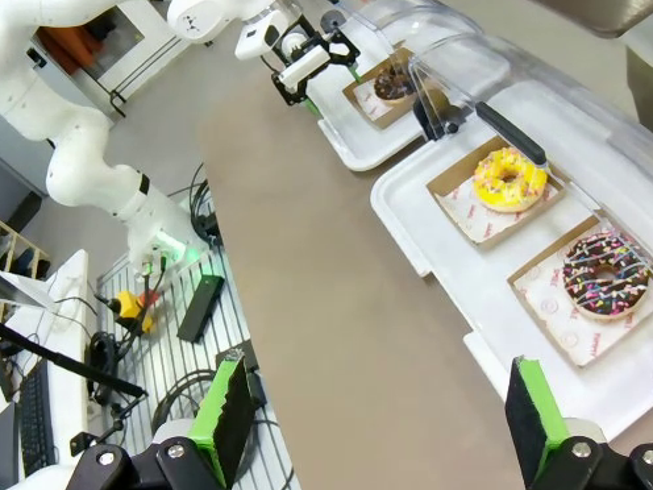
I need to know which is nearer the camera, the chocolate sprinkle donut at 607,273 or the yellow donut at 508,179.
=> The chocolate sprinkle donut.
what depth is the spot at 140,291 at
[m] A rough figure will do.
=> 1.12 m.
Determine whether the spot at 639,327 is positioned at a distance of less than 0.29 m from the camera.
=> No.
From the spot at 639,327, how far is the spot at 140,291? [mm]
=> 1063 mm.
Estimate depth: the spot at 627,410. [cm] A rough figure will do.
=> 36 cm.
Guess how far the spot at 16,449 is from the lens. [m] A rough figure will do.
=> 0.94 m.
